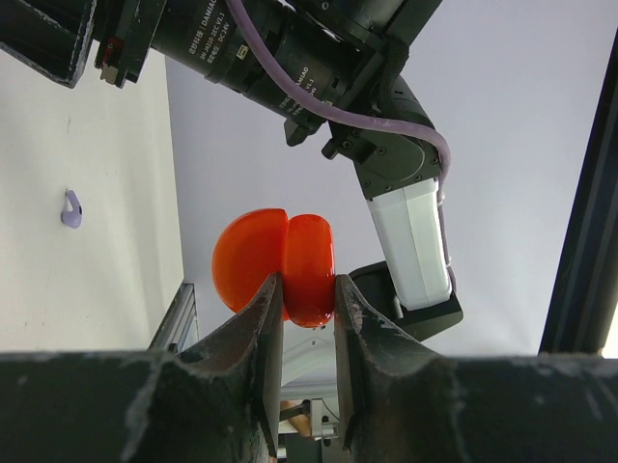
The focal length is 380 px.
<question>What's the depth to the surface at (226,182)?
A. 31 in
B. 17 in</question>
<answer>A</answer>
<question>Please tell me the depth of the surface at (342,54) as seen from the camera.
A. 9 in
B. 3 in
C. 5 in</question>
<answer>A</answer>
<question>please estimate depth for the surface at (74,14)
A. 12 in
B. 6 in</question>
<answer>B</answer>
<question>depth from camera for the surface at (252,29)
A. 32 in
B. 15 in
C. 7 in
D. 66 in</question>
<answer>C</answer>
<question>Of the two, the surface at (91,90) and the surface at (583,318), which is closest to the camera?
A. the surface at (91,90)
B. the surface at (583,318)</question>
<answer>A</answer>
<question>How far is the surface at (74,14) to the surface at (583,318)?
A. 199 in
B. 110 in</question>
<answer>B</answer>
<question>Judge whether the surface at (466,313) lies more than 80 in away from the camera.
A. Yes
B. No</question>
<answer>B</answer>
